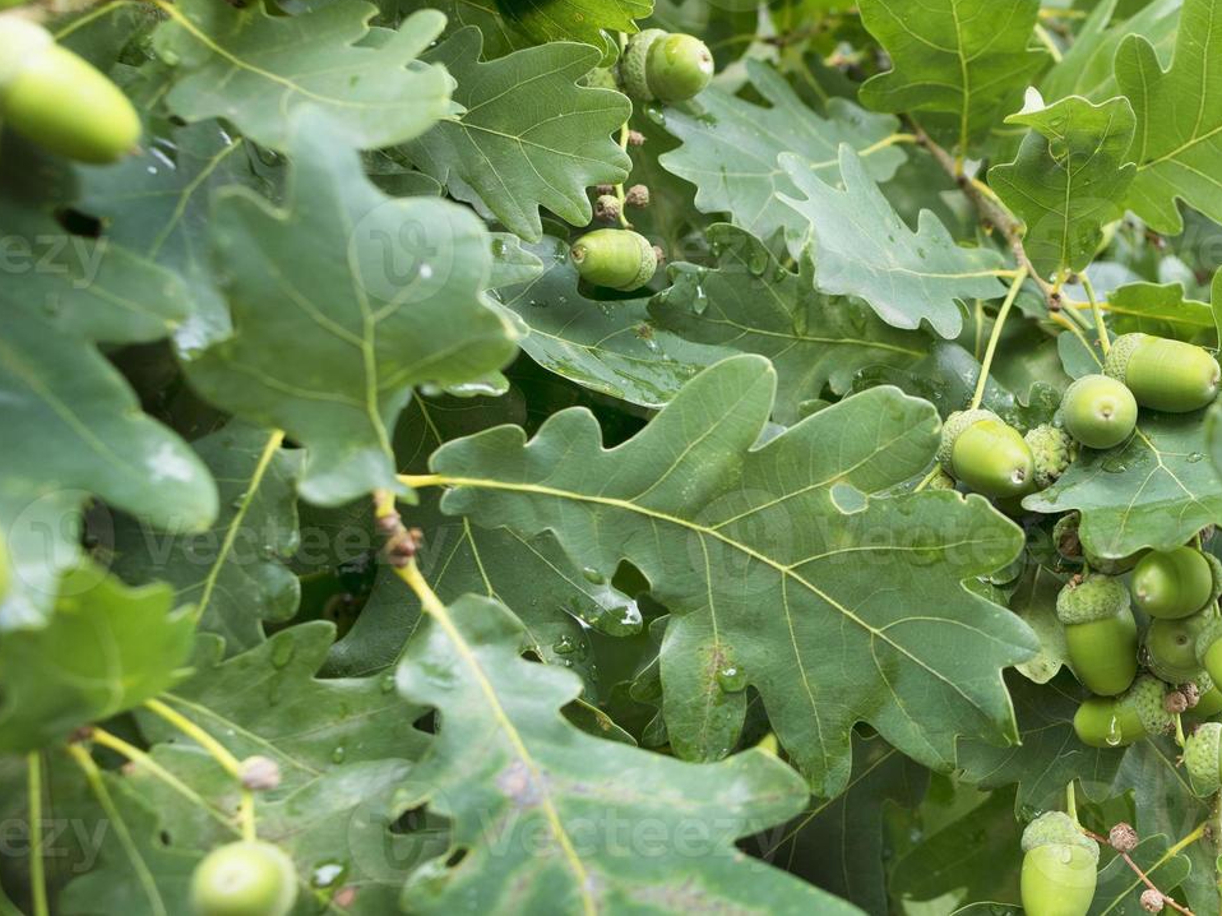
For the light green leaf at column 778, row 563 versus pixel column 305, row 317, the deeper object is the light green leaf at column 778, row 563.
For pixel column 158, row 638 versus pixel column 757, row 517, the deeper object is pixel column 757, row 517.
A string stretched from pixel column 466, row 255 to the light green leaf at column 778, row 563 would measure 8 cm.
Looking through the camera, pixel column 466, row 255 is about 30 cm away.
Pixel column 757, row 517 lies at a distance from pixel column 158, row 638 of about 11 cm.
